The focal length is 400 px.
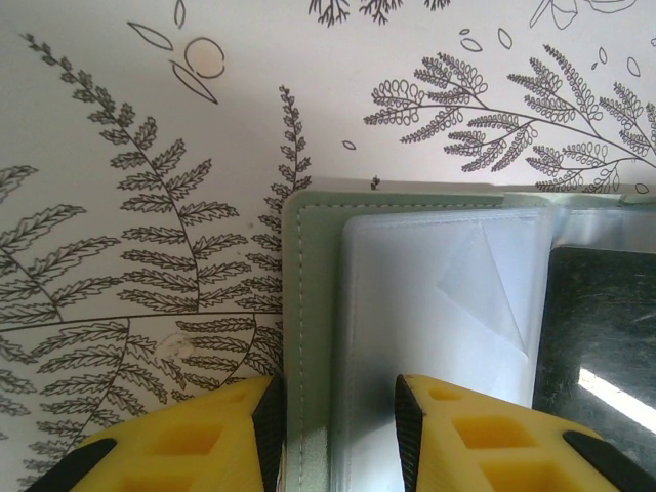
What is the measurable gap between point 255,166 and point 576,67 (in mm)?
92

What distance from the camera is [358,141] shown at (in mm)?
89

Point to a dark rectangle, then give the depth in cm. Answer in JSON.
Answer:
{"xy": [605, 350], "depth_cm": 12.1}

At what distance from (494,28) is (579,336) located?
3.54 inches

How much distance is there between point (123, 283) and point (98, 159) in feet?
0.08

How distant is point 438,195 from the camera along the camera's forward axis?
0.326ft

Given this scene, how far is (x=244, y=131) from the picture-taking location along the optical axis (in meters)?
0.08

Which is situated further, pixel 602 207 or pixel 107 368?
pixel 602 207

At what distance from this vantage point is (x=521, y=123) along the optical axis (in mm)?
104

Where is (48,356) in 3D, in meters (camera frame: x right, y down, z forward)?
(-0.054, 0.021, 0.075)

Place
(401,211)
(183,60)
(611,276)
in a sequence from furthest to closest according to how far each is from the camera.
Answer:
(611,276), (401,211), (183,60)

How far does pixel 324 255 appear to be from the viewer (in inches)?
3.57

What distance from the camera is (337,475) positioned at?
0.328 feet

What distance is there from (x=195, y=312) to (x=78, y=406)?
0.03 meters

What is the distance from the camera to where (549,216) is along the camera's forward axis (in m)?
0.11

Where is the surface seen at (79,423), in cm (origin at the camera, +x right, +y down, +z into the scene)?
(-5.1, 3.6, 8.0)

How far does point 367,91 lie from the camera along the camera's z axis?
8.8 cm

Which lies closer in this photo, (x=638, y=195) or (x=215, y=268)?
(x=215, y=268)
